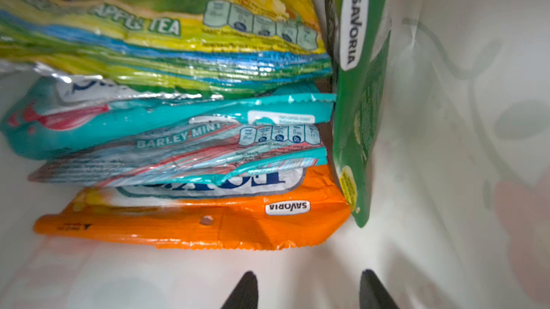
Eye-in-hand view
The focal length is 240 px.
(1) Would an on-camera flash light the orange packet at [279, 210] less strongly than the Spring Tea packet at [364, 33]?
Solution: yes
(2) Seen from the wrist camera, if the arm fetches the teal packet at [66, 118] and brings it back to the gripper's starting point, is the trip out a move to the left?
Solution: yes
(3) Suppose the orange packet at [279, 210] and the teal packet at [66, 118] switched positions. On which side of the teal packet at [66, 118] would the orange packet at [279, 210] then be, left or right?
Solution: left
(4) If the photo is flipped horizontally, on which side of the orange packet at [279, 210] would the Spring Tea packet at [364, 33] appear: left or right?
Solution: left
